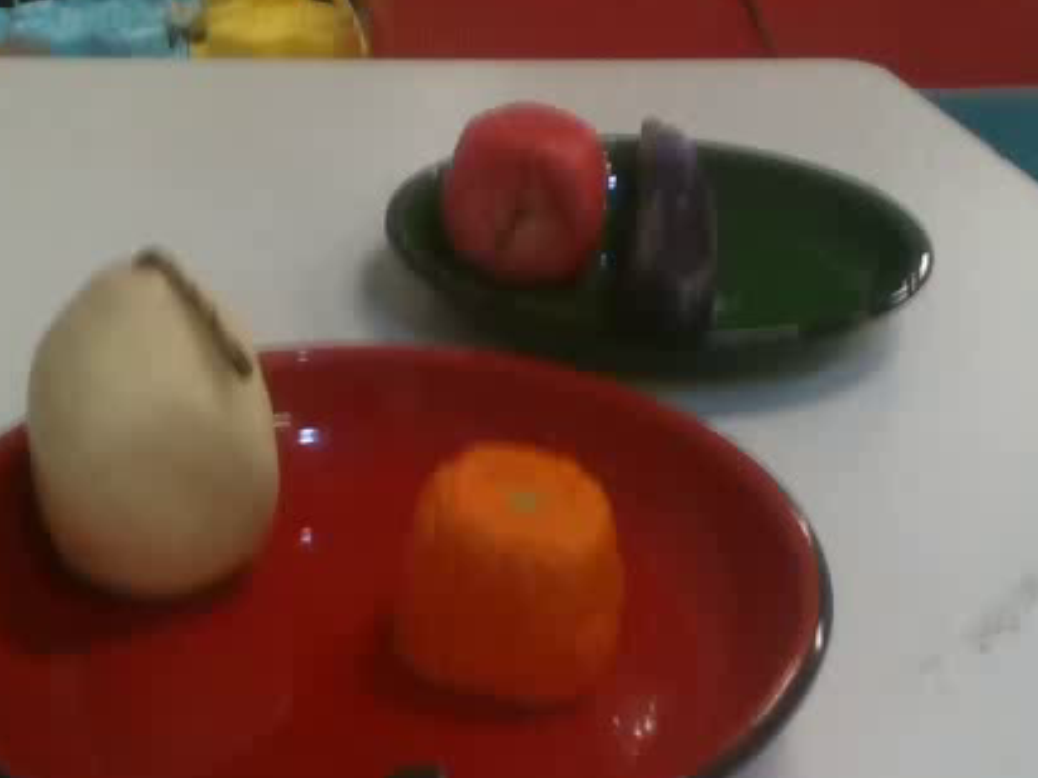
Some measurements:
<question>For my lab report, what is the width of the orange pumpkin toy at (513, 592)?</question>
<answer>2.3 inches</answer>
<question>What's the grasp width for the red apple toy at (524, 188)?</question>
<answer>2.7 inches</answer>
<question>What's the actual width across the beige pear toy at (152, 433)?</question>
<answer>2.6 inches</answer>
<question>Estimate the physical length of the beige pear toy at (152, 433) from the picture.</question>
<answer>3.6 inches</answer>
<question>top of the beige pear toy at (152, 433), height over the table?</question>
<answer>3.5 inches</answer>
